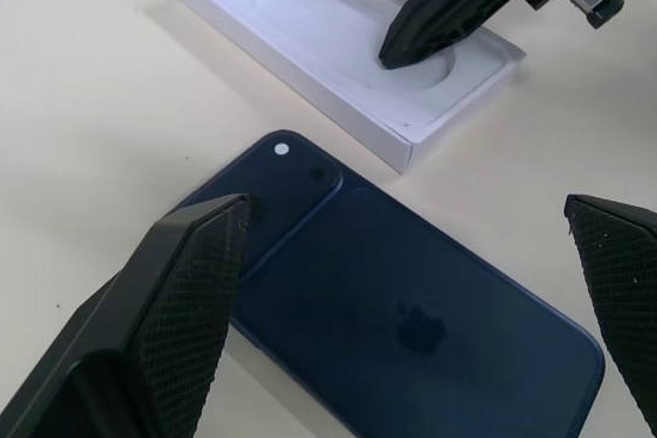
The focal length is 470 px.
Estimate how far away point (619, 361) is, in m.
0.083
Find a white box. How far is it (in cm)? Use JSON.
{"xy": [301, 0], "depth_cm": 26.5}
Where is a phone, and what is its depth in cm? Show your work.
Location: (430, 353)
Endpoints: (323, 403), (441, 233)
Apparent size = √((441 - 323)² + (403 - 233)²) = 207 px
True size ≈ 7.4 cm
Distance = focal length · true size / apparent size = 470 · 7.4 / 207 = 16.8 cm
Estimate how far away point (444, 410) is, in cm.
14.7
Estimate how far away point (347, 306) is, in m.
0.164
